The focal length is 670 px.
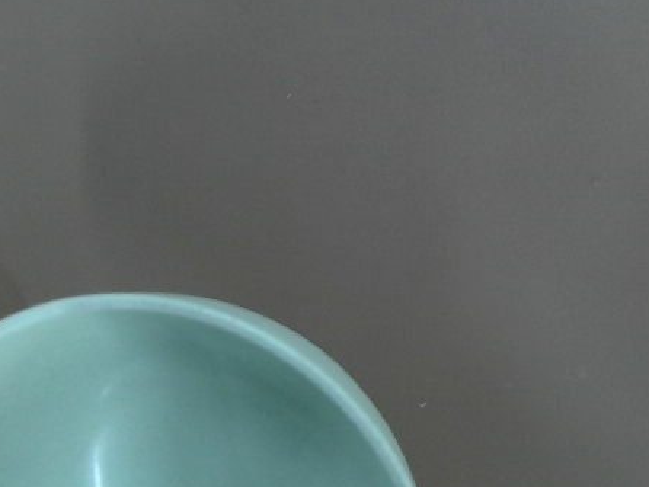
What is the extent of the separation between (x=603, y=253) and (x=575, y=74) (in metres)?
0.088

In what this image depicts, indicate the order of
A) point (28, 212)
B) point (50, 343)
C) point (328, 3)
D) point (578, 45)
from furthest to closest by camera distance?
point (28, 212), point (328, 3), point (578, 45), point (50, 343)

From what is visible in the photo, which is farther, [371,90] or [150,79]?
[150,79]

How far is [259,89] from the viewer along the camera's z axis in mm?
349

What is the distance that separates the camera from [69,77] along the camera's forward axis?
370mm

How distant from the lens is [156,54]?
0.360 m

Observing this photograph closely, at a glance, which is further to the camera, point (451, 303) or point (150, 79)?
point (150, 79)

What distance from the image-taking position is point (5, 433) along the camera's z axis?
7.74 inches

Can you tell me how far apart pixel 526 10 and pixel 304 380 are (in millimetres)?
220

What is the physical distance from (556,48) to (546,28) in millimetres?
11

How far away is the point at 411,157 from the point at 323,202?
0.164 ft

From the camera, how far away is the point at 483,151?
0.326m

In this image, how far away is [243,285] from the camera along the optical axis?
1.164ft

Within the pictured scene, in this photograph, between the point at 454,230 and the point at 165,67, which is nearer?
the point at 454,230

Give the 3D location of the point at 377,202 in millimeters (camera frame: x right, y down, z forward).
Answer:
(27, -21, 338)

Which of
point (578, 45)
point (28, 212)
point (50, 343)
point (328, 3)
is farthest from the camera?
point (28, 212)

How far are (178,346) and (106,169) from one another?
196mm

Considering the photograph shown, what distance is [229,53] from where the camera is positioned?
0.351m

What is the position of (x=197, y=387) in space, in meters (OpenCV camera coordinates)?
(-0.037, 0.043, 0.204)

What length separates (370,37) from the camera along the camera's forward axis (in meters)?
0.336

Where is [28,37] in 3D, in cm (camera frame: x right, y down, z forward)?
(-16.1, -11.3, 37.5)

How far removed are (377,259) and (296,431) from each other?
0.149m

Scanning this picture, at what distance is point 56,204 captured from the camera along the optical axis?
1.231 feet
